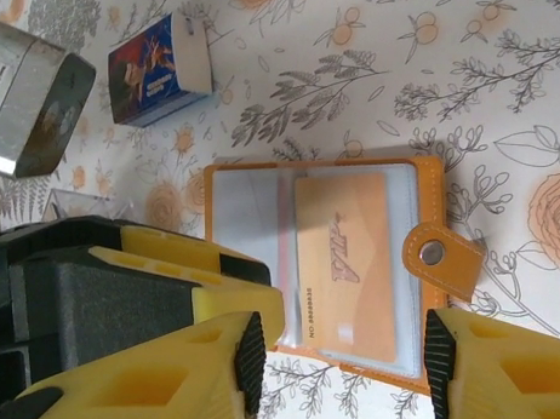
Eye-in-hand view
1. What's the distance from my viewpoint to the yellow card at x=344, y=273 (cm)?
The yellow card at x=344, y=273 is at a depth of 22.7 cm.
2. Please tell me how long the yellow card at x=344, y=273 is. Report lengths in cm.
End to end, the yellow card at x=344, y=273 spans about 8.5 cm.
